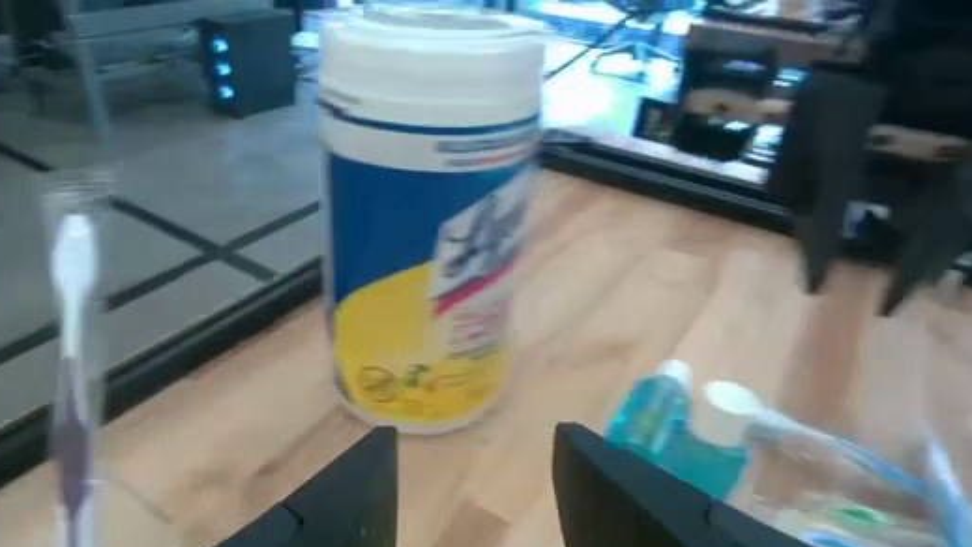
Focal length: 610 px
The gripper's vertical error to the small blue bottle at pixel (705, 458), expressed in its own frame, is 85 mm down.
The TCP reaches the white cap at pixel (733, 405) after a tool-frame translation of 120 mm right, 58 mm down and 137 mm forward.
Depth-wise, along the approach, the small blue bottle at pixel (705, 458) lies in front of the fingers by 140 mm.
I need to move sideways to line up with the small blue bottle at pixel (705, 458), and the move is 114 mm right.
